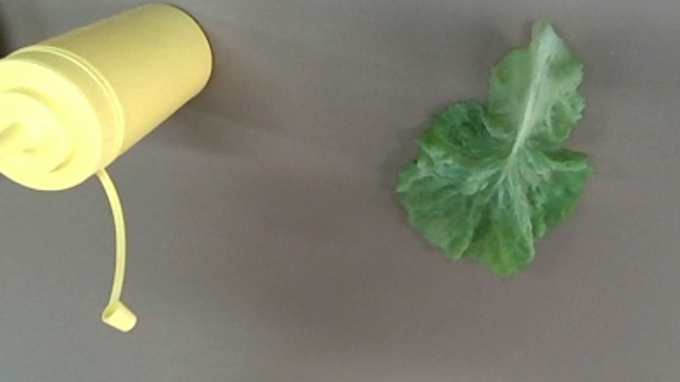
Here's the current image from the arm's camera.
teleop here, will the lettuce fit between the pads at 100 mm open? no
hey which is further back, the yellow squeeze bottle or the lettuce the lettuce
